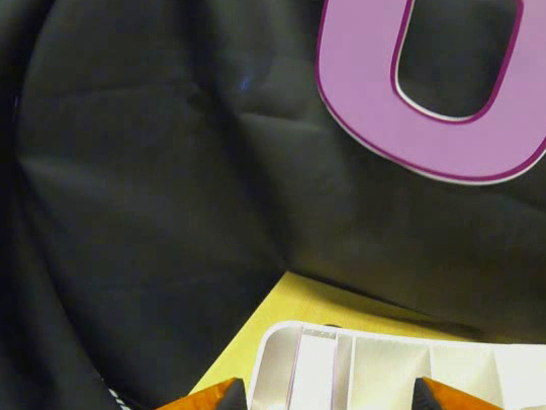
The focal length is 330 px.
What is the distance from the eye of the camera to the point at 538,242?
296mm

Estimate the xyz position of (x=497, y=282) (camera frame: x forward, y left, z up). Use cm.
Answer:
(35.2, -30.5, -11.6)

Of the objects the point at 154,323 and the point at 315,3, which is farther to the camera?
the point at 154,323

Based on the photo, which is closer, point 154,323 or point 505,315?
point 505,315

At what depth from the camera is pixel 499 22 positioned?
20.1 cm

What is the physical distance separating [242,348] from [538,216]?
439 mm

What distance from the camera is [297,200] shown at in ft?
1.395

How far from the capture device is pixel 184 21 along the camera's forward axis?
12.59 inches

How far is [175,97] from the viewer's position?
369 mm

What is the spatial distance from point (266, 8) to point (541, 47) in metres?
0.282

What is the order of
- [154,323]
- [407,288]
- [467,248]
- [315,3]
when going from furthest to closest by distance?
1. [154,323]
2. [407,288]
3. [467,248]
4. [315,3]

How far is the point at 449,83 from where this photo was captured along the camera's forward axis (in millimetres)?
266

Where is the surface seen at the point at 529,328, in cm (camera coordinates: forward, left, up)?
(36.0, -40.5, -21.8)

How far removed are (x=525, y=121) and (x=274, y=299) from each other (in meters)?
0.456

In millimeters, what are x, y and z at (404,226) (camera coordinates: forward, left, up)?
(377, -163, -28)

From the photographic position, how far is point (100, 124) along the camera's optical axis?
352 millimetres

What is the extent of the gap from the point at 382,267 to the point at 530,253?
0.209 metres

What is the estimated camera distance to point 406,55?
27.5cm

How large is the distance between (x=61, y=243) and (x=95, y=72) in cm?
26.3

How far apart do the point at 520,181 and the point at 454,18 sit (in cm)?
21.1

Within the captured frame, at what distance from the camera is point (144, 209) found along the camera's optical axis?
420mm

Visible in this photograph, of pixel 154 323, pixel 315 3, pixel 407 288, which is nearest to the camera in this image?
pixel 315 3

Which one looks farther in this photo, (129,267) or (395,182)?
(129,267)
